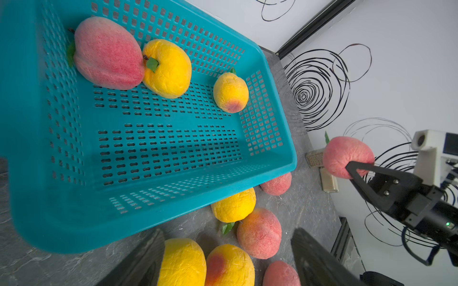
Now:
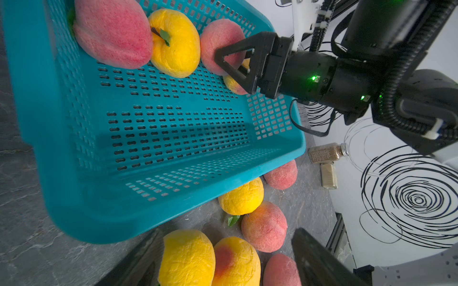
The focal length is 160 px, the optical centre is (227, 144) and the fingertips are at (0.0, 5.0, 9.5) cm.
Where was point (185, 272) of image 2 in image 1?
[173, 279]
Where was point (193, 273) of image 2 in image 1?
[181, 279]
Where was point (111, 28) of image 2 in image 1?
[105, 57]
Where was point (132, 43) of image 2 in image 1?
[124, 68]
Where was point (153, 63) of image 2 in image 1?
[147, 85]
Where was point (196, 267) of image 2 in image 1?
[185, 273]
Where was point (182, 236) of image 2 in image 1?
[171, 245]
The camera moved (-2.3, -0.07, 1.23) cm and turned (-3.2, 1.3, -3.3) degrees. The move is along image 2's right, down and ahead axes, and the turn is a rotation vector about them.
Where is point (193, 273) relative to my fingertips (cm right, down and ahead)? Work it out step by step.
Same point in image 1: (181, 279)
Lens distortion: small
Corrected for the turn = (181, 279) rotated by (3.2, -1.3, 3.3) degrees = (172, 262)
Disparity in x = 172 − 193 = -21 px
Pixels from centre = 172 − 227 = -55 px
Depth = (focal length × move right − pixels from centre × move ahead) / disparity = (160 × (-2.3) − (-55) × 1.23) / (-21) = (-368 − (-67.65)) / (-21) = -300.35 / (-21) = 14.3 cm
Right of the camera ≈ -3.1 cm
Down from the camera ≈ 10.8 cm
From the fingertips = (right, down, depth) − fingertips = (-3.1, 10.8, 14.3) − (0.0, 5.0, 9.5) = (-3.1, 5.8, 4.8) cm
Between the fingers? no
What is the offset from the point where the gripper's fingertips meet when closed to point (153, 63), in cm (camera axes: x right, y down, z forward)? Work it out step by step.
Same point in image 1: (147, 85)
Lens distortion: small
Corrected for the turn = (147, 85) rotated by (3.2, -1.3, 3.3) degrees = (144, 69)
Disparity in x = 144 − 153 = -9 px, too small to triangulate
Depth by eye ≈ 21.8 cm
Right of the camera ≈ -10.0 cm
Down from the camera ≈ -10.4 cm
From the fingertips = (right, down, depth) − fingertips = (-10.0, -10.4, 21.8) − (0.0, 5.0, 9.5) = (-10.0, -15.4, 12.3) cm
Between the fingers? no
